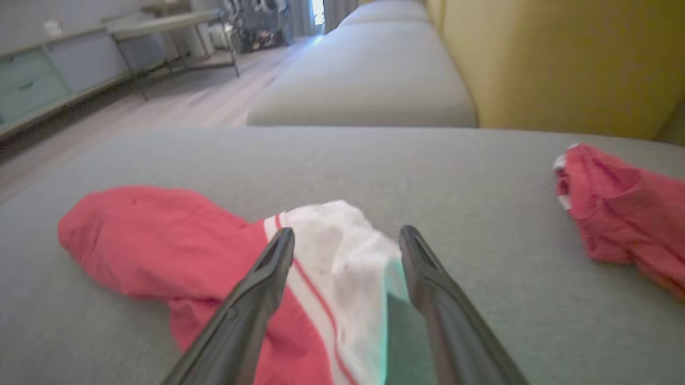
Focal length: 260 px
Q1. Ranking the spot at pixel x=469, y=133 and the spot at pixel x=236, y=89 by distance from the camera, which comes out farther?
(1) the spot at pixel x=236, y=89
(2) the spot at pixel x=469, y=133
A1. 1

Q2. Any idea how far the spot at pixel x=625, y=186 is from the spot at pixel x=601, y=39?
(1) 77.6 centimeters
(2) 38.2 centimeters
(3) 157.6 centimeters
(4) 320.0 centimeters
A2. 2

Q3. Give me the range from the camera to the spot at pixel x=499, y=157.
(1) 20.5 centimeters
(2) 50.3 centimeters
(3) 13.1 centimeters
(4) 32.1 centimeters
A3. 4

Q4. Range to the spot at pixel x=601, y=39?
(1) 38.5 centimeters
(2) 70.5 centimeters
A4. 1

